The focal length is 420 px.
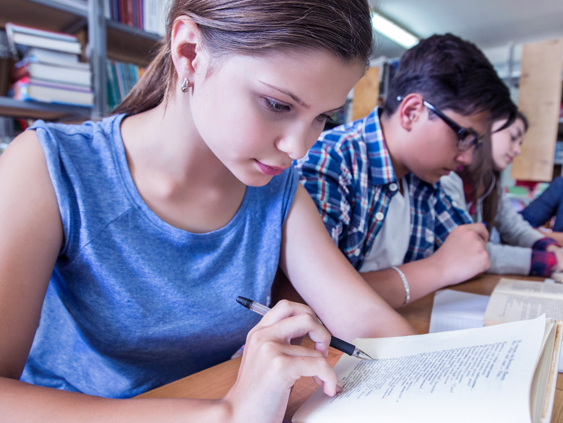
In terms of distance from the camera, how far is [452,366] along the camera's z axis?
485 mm

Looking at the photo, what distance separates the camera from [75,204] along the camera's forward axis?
64cm

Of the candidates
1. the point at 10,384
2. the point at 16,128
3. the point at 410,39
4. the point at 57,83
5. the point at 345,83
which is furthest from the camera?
the point at 410,39

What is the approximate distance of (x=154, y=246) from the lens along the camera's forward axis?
0.71 metres

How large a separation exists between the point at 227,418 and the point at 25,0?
1.99 metres

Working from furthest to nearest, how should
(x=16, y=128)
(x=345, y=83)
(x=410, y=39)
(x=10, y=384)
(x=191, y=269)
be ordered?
1. (x=410, y=39)
2. (x=16, y=128)
3. (x=191, y=269)
4. (x=345, y=83)
5. (x=10, y=384)

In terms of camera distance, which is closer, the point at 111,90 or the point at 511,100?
the point at 511,100

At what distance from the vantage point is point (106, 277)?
0.67m

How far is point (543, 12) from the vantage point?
15.9ft

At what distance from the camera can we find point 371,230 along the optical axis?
1.29 meters

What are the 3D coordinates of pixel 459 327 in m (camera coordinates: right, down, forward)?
(0.36, 0.23, 0.83)

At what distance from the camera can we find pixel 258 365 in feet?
1.41

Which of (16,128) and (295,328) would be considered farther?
(16,128)

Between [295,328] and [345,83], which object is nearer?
[295,328]

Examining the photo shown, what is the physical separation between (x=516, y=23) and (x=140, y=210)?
19.8 ft

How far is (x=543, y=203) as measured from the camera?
8.71 ft

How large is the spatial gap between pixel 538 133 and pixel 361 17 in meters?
3.48

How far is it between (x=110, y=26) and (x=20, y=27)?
39 cm

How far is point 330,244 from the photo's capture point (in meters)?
0.83

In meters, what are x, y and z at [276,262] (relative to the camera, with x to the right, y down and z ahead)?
(-0.01, 0.10, 0.82)

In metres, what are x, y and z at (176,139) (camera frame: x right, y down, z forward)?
(-0.18, -0.12, 0.73)

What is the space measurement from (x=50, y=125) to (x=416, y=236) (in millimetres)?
1147

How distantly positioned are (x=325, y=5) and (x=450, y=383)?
50 cm
